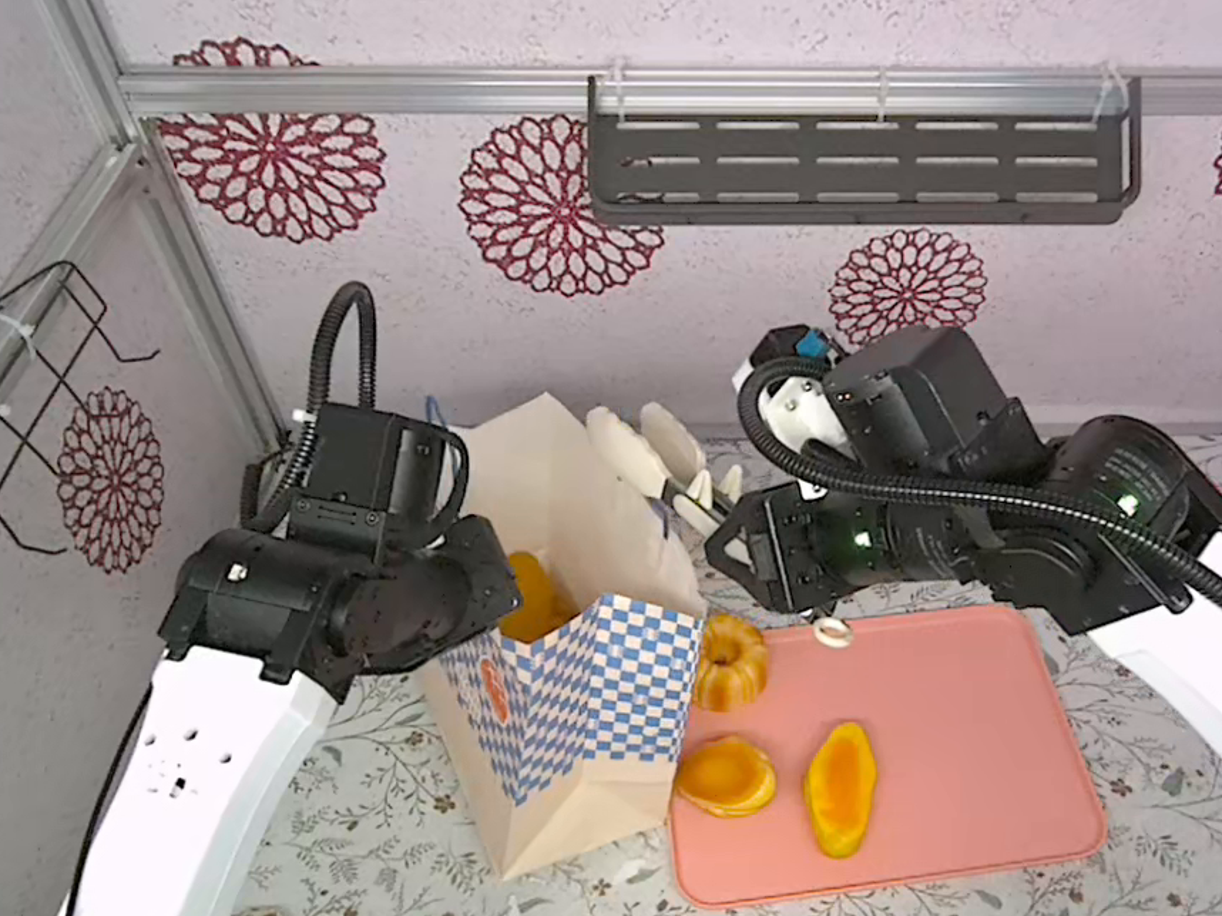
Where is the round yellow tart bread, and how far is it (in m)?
(728, 777), 0.907 m
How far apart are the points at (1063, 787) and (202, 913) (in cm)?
73.9
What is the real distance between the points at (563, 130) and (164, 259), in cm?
42.3
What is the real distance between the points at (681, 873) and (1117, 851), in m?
0.38
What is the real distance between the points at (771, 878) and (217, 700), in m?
0.56
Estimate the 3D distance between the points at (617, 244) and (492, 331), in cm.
18.7
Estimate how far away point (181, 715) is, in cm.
44.3
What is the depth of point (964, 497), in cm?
45.9
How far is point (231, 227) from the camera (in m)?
1.07
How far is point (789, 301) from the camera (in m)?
1.15
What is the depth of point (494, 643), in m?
0.71
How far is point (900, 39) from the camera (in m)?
0.94
